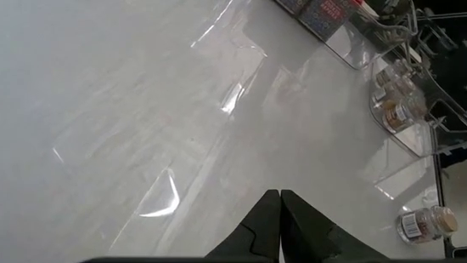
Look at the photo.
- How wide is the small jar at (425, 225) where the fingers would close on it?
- 3.9 centimetres
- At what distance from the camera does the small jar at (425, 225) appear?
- 33.8 centimetres
